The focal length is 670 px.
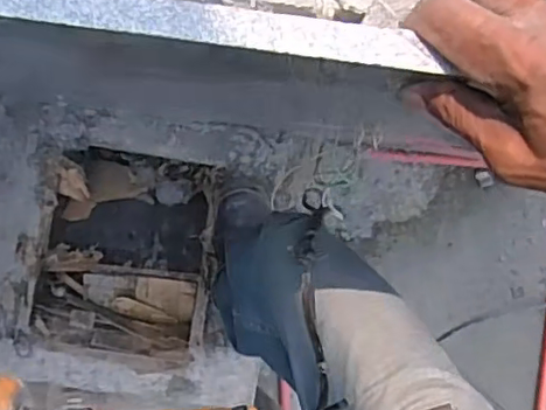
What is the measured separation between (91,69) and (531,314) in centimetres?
107.3

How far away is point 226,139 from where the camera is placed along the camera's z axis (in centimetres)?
111.5

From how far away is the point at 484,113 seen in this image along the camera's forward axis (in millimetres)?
295

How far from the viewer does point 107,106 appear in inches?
42.90

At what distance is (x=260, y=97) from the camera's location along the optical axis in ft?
3.601

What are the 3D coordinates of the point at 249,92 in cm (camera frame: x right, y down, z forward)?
(-3.9, -18.4, 109.4)

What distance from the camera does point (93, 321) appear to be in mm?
1107

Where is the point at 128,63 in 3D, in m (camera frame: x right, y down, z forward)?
(-0.233, -0.228, 1.070)

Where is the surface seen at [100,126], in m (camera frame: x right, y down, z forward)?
(-0.283, -0.129, 1.096)

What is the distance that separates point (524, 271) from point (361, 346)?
1.065 metres

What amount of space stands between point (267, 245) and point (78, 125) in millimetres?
572

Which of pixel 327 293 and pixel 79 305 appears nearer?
pixel 327 293

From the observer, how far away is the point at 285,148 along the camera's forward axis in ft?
3.689

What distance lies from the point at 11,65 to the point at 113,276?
0.380 metres

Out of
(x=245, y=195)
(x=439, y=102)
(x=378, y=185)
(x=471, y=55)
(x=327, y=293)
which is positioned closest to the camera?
(x=471, y=55)

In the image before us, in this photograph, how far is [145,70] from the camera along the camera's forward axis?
107.5 cm

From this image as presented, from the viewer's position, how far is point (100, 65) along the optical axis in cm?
106.8

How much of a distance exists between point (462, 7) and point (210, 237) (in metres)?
0.887

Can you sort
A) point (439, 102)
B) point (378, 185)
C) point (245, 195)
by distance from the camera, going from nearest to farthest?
point (439, 102)
point (245, 195)
point (378, 185)

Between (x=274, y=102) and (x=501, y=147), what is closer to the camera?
(x=501, y=147)

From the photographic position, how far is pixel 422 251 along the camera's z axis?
1500 millimetres

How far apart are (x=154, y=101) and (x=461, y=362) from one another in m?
0.908
